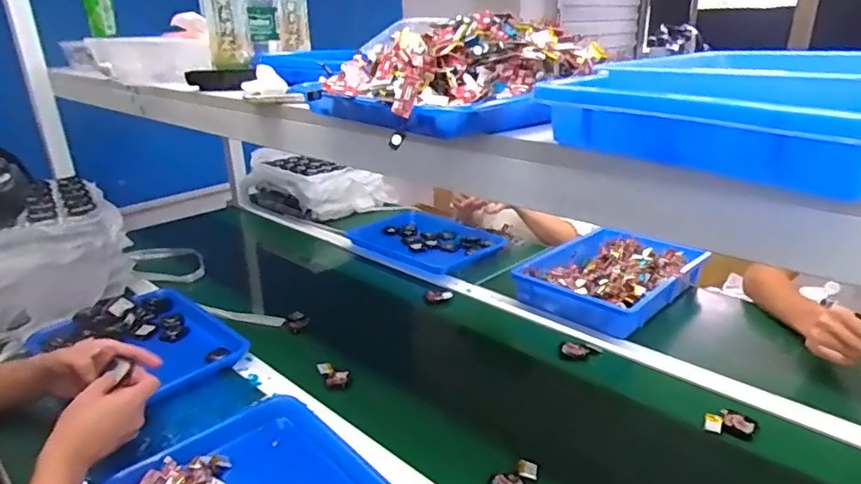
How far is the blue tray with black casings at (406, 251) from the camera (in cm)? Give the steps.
Opposite edges: (344, 233), (506, 240)
Real size ≈ 40.0 cm
Size in pixels = sqrt((506 - 344)^2 + (240 - 233)^2) = 162 px
Focal length ≈ 550 px
Distance = focal length * real size / size in pixels = 550 * 40.0 / 162 = 135.8 cm
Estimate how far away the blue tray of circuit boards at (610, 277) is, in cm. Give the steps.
Opposite edges: (511, 277), (710, 252)
Real size ≈ 40.2 cm
Size in pixels = sqrt((710 - 511)^2 + (277 - 252)^2) = 201 px
Distance = focal length * real size / size in pixels = 550 * 40.2 / 201 = 110.0 cm
